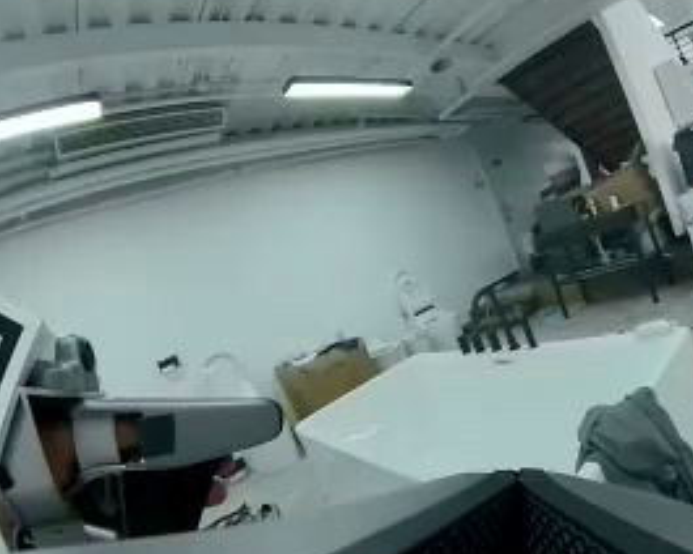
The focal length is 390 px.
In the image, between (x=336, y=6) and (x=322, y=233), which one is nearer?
(x=336, y=6)

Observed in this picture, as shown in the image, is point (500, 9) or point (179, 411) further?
point (500, 9)

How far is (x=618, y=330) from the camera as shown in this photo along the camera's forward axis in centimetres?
229.5

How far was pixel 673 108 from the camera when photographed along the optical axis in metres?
2.925

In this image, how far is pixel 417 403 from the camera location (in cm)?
179.2

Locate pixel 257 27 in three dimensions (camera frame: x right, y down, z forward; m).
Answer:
(-0.661, -1.539, 2.442)

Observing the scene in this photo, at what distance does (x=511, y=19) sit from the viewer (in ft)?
9.810

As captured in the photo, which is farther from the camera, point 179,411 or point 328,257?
point 328,257

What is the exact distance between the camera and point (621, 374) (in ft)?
2.995

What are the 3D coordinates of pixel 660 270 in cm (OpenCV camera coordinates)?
(261.5, -6.7, 263.9)

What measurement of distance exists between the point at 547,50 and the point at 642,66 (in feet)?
3.251

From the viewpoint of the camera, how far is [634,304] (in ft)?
8.497

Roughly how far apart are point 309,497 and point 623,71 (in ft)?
13.371

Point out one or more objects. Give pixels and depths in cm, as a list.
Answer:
- cloth (642,442): 49.9 cm

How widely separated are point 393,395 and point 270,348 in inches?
81.68

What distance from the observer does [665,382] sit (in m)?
0.659

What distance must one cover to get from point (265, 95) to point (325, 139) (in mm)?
811

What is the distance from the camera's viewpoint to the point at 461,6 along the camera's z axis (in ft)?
8.794
